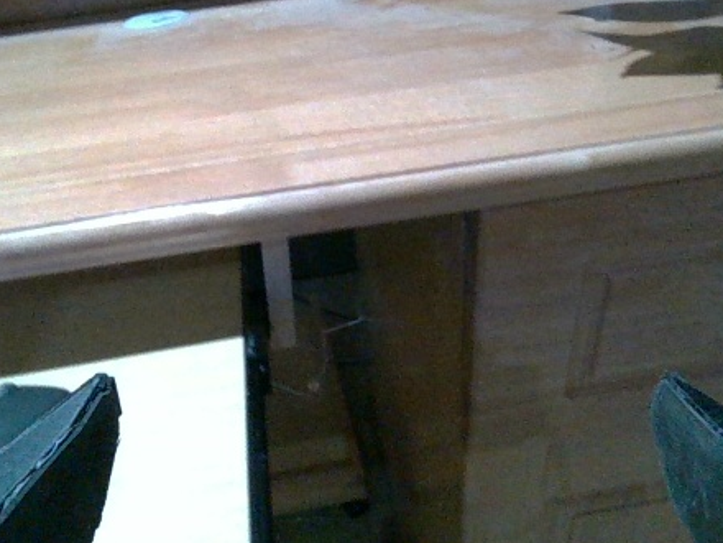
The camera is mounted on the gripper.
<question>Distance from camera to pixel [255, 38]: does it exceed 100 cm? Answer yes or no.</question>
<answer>No.</answer>
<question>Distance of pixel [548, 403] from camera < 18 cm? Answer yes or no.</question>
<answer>No.</answer>
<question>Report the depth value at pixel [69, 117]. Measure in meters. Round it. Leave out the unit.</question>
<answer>0.41</answer>
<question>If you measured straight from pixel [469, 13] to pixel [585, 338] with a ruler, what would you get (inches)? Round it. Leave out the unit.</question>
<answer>12</answer>
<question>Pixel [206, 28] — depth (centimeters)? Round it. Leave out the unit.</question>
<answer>59</answer>
